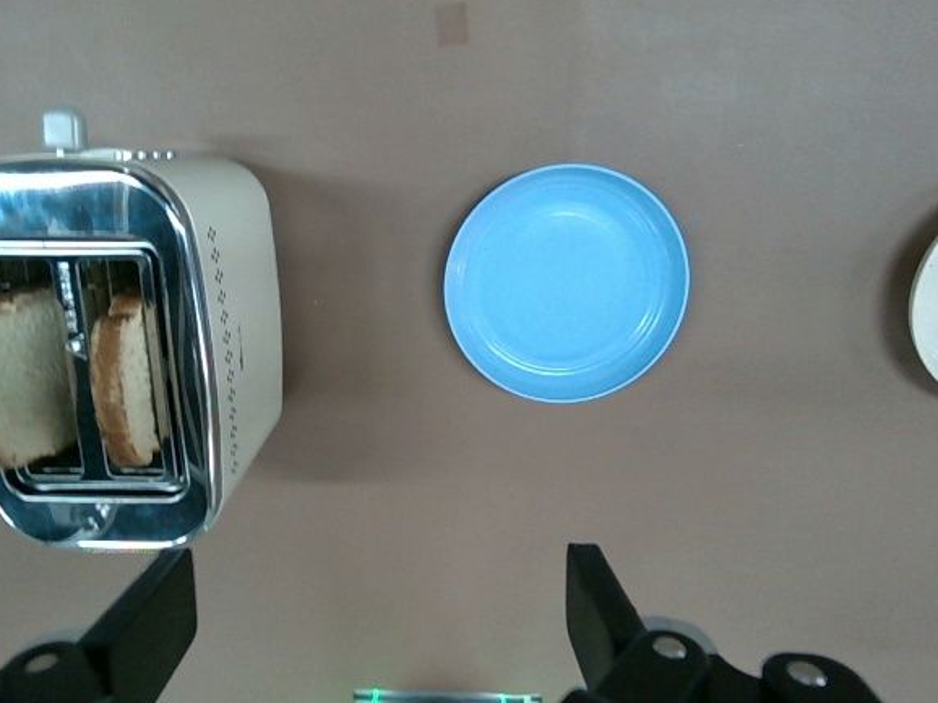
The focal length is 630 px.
With respect to the toaster seen at (85, 223), the fingertips show up on the right side of the frame.
The gripper lines up with the toasted bread slice seen at (120, 374) by moving to the left.
In image terms, the vertical direction the toasted bread slice seen at (120, 374) must move to reach the toaster seen at (85, 223) is up.
